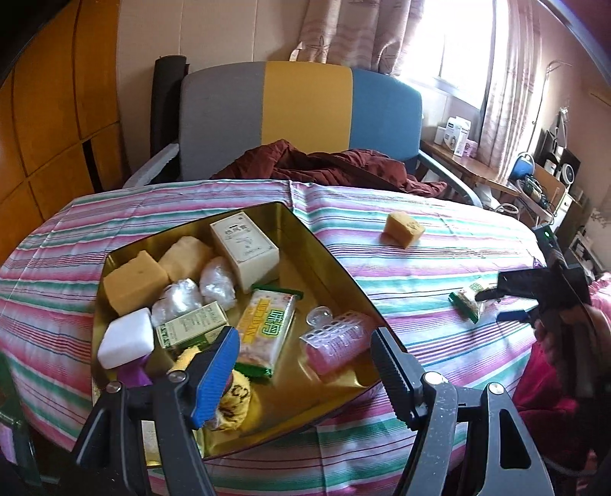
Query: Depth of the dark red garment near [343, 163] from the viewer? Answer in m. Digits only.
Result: 0.596
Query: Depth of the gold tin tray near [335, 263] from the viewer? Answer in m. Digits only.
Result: 0.253
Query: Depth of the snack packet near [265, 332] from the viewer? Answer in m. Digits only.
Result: 0.214
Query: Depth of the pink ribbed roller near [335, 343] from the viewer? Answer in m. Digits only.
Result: 0.194
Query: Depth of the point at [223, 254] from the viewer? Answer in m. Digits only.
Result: 0.271
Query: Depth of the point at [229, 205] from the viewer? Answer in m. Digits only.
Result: 0.421
